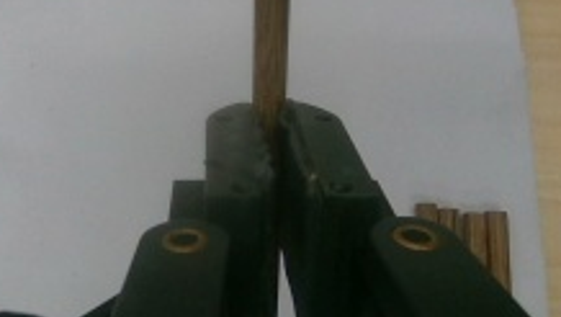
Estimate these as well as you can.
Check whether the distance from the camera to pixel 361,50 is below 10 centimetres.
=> no
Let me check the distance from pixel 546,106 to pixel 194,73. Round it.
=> 14 centimetres
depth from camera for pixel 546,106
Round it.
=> 24 centimetres
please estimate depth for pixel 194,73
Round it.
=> 22 centimetres
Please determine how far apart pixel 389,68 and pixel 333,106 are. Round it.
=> 3 centimetres
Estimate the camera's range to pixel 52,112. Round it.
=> 21 centimetres
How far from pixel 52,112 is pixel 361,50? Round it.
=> 13 centimetres
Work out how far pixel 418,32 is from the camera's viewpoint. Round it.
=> 23 centimetres
